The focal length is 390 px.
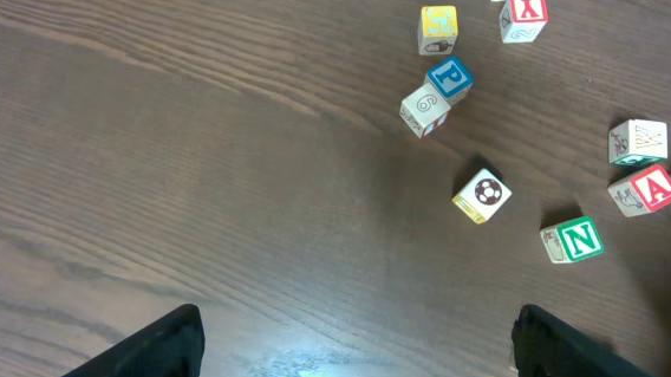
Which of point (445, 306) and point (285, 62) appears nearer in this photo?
point (445, 306)

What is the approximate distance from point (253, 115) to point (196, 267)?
0.477 ft

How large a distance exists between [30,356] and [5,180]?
0.16m

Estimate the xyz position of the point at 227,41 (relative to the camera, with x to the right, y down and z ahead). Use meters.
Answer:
(-0.105, -0.144, 0.381)

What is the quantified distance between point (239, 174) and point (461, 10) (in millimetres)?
264

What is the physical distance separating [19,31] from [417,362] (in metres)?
0.50

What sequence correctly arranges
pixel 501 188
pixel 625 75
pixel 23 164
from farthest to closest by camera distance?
pixel 23 164 → pixel 625 75 → pixel 501 188

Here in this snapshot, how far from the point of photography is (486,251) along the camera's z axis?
31.7 centimetres

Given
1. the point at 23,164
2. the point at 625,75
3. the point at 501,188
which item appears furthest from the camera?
the point at 23,164

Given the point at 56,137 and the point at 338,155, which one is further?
the point at 56,137

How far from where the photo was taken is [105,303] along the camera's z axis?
33.6cm

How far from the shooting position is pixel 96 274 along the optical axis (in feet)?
1.12

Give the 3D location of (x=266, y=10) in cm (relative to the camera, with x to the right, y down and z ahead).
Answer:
(-6.8, -17.7, 38.5)

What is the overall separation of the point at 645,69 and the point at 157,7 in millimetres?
476

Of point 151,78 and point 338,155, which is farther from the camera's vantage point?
point 151,78

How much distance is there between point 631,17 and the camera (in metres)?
0.35

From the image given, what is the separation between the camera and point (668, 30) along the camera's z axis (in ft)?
1.13

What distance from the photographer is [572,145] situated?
329 mm

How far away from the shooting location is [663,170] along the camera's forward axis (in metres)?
0.29

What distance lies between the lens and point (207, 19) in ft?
1.28

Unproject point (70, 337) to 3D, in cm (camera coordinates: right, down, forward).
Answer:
(-22.5, 12.7, 33.3)

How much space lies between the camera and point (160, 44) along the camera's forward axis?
38.7 centimetres

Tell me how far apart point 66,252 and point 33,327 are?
0.219 feet
